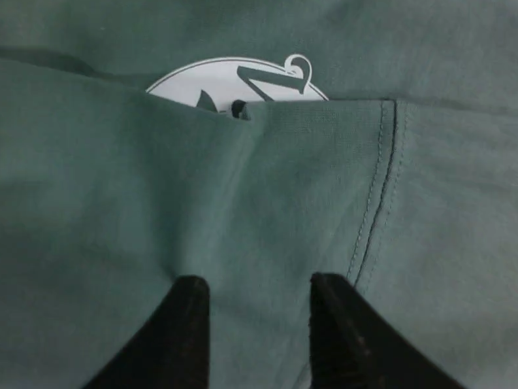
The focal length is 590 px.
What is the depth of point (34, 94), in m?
0.187
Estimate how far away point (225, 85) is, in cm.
18.5
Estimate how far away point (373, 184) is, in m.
0.182
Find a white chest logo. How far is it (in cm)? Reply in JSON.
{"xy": [232, 82], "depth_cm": 18.5}
